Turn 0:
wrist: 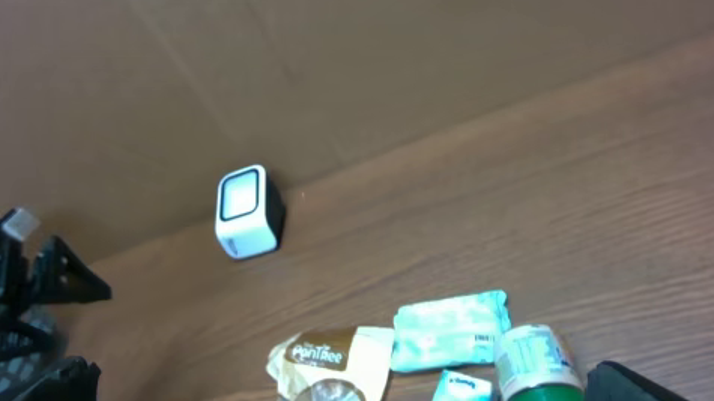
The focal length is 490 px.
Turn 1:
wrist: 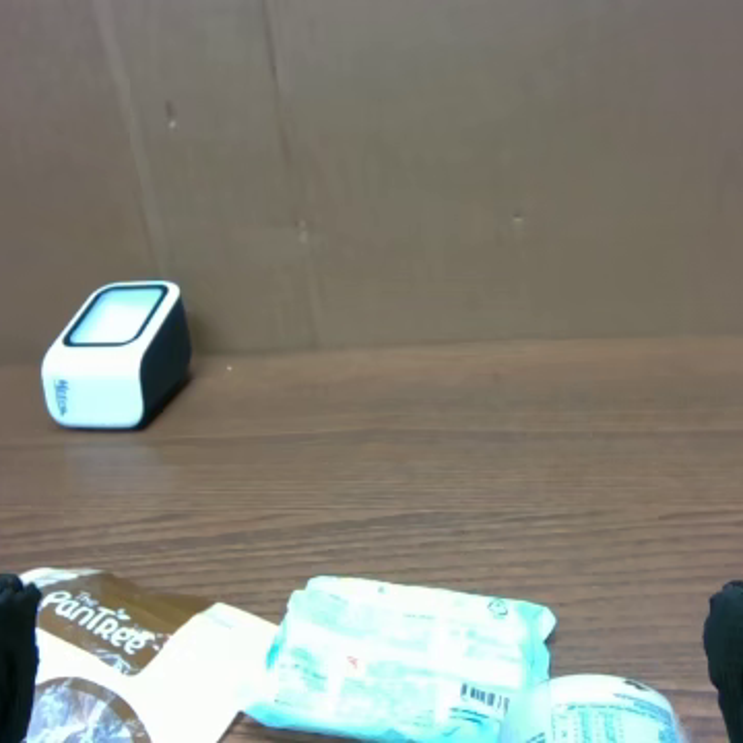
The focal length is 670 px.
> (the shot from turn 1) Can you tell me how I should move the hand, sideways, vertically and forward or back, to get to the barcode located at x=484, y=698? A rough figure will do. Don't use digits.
right: four centimetres, down: sixteen centimetres and forward: eleven centimetres
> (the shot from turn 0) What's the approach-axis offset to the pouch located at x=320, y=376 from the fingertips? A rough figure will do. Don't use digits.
thirty-two centimetres
